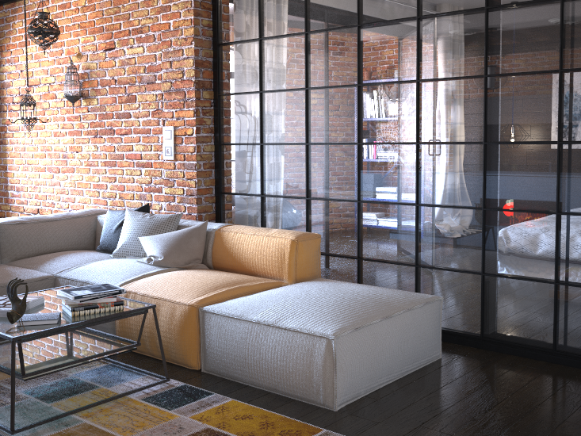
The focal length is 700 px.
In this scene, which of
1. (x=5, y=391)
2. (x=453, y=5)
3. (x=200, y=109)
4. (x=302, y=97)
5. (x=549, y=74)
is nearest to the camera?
(x=5, y=391)

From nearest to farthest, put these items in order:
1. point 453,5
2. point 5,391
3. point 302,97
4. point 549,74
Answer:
point 5,391, point 549,74, point 453,5, point 302,97

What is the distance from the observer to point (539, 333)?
3896 millimetres

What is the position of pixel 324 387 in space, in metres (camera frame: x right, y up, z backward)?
(0.15, -0.76, -3.19)

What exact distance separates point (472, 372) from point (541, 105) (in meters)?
1.47

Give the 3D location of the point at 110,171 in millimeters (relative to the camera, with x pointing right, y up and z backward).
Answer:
(-1529, 394, -5939)

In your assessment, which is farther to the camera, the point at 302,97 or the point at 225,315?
the point at 302,97

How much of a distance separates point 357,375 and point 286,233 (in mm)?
1324

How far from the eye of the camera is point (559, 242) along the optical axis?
12.4 ft

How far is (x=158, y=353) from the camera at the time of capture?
3901 mm

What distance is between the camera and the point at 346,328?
10.7 feet

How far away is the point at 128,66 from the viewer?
18.6 ft

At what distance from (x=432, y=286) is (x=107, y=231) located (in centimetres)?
239

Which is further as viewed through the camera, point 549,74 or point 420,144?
point 420,144

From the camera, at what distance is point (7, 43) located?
270 inches

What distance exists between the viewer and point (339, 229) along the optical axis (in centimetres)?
470

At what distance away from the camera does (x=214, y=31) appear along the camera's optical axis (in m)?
5.27

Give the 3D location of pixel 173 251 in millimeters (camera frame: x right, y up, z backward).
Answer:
(-759, -217, -4541)

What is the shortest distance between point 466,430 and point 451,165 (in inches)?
66.0

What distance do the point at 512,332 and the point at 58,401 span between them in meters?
2.44

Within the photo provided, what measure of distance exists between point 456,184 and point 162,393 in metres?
2.03

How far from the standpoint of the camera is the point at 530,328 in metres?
3.93

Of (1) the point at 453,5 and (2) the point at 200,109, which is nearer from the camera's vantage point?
(1) the point at 453,5
